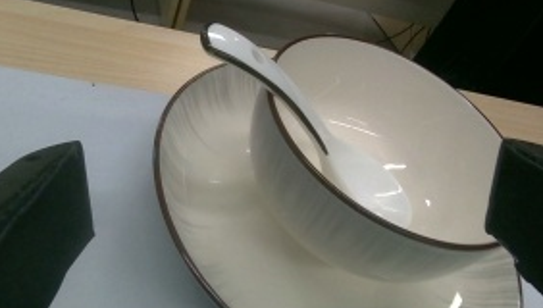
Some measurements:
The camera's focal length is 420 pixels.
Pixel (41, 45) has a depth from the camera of 25.4 centimeters.
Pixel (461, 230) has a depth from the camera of 18.6 centimeters.
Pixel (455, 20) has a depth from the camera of 126.3 centimeters.
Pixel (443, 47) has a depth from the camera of 132.6 centimeters.
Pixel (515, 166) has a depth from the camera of 8.2 centimeters.
